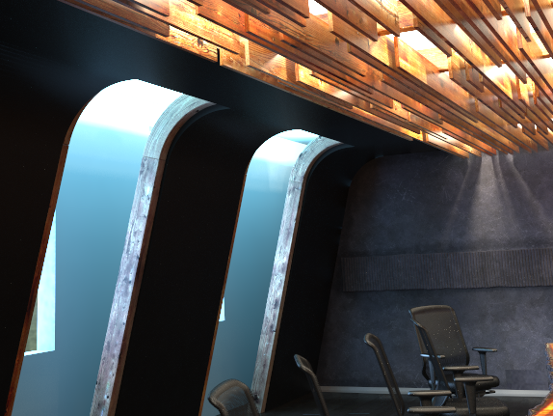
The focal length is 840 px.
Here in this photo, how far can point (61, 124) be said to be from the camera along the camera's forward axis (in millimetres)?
6003

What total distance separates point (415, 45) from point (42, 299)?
4107 mm

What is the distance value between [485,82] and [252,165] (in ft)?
19.9

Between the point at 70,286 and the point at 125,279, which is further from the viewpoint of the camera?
the point at 70,286

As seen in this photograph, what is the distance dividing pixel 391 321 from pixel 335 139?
10.4ft

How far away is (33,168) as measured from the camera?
5.89m

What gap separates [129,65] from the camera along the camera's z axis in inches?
215

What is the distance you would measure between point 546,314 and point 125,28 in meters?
7.81

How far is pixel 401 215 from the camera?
1159cm

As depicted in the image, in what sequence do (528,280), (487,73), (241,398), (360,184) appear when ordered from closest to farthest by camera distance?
(241,398), (487,73), (528,280), (360,184)

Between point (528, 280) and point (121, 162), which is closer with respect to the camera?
point (121, 162)

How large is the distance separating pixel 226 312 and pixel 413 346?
2504mm

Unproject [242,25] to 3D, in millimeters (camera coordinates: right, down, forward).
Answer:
(-179, -956, 4381)

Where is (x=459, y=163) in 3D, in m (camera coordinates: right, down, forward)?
(2.40, -0.59, 11.29)

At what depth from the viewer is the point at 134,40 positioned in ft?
15.9

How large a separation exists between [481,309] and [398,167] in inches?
81.7

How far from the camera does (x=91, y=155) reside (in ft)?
27.7

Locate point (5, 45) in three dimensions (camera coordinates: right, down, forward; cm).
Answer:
(-159, -94, 482)

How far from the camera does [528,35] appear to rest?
4.79 meters

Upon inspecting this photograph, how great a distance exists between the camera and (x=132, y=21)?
4.04 metres

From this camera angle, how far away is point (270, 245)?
483 inches

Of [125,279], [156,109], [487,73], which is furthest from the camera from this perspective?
[156,109]

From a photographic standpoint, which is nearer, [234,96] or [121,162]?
[234,96]
